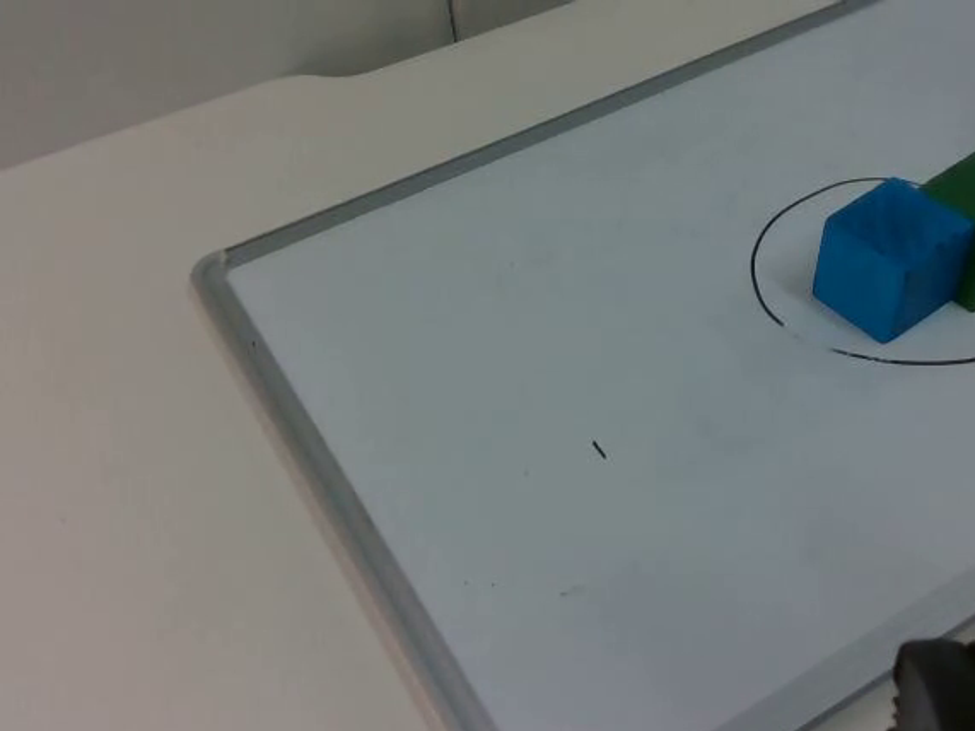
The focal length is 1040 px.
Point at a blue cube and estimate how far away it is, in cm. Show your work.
Location: (893, 248)
Edge pixels: (851, 322), (927, 197)
Apparent span = sqrt((927 - 851)^2 + (322 - 197)^2) = 146 px
True span ≈ 6.8 cm
Depth = focal length * true span / apparent span = 1040 * 6.8 / 146 = 48.4 cm
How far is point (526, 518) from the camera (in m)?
0.465
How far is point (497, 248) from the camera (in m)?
0.587
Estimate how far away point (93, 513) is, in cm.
48.3
